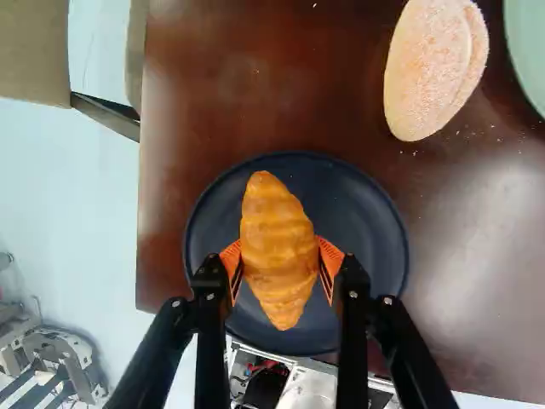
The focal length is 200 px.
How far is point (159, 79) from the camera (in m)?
0.210
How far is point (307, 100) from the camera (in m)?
0.202
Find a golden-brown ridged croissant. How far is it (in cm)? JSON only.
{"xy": [278, 242], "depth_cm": 15.4}
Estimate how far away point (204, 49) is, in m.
0.199
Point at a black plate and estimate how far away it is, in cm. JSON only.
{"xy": [352, 213], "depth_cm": 22.0}
